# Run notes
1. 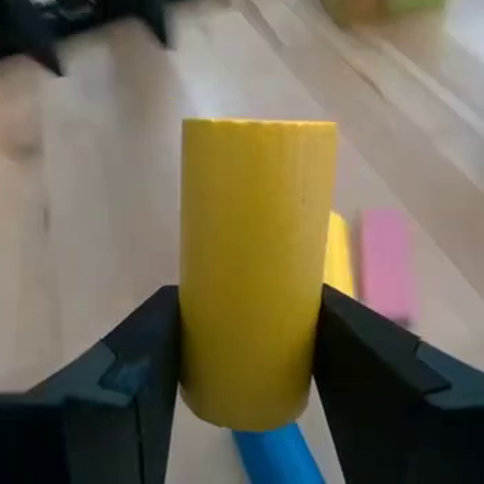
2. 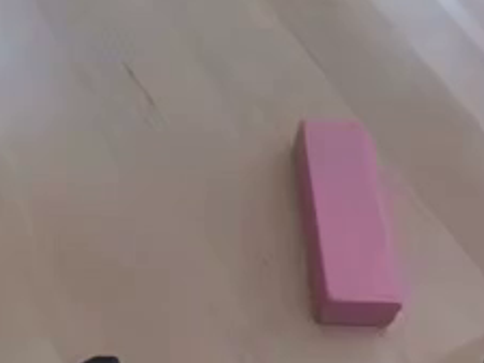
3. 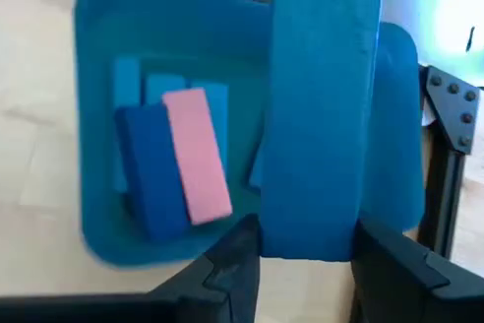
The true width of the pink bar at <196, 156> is 26 mm.
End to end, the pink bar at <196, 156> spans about 77 mm.
